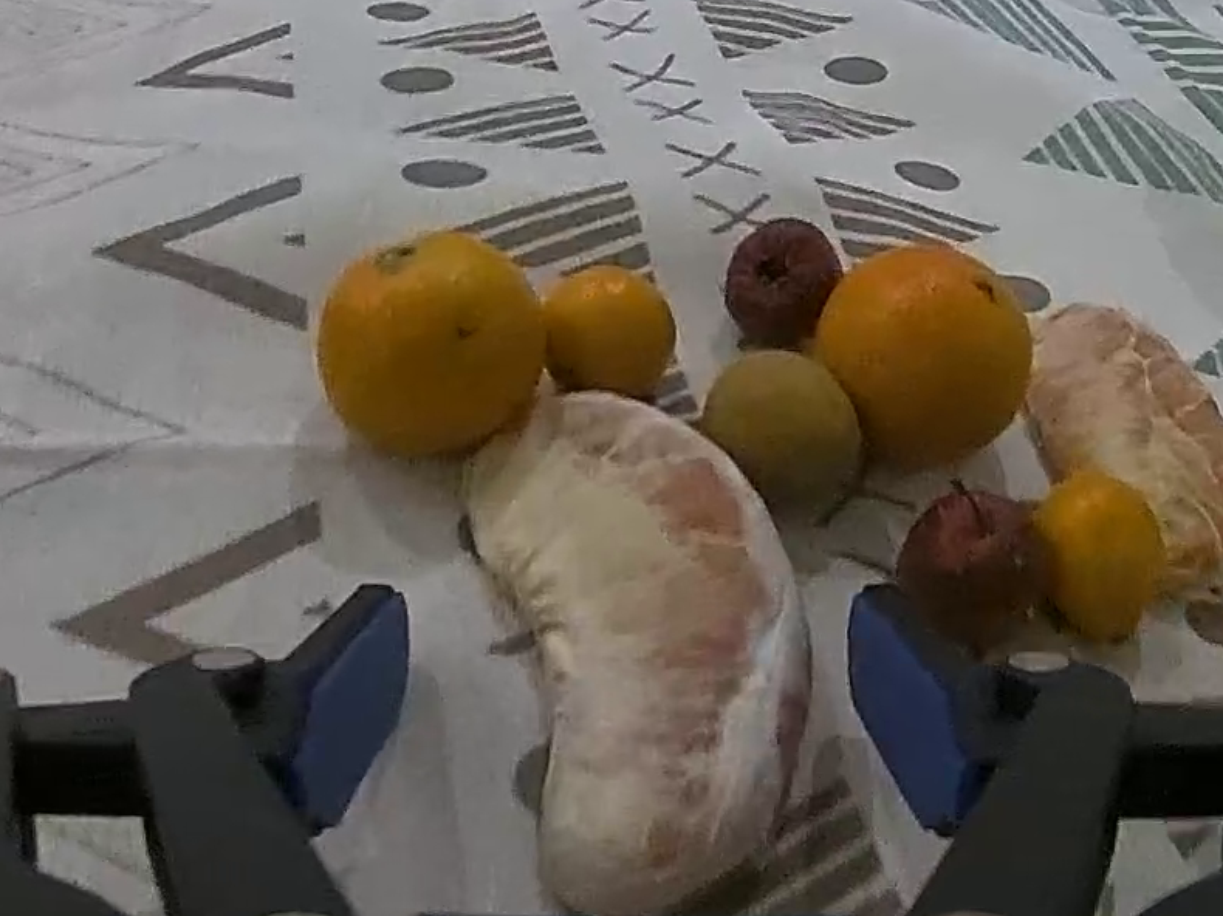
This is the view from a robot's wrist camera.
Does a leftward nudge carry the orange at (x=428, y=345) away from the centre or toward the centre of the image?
Away from the centre.
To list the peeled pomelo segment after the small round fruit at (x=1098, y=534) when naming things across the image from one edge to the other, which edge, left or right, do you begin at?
Right.
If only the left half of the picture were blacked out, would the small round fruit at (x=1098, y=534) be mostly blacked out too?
No.
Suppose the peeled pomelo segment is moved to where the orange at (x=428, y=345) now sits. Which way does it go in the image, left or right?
Left.
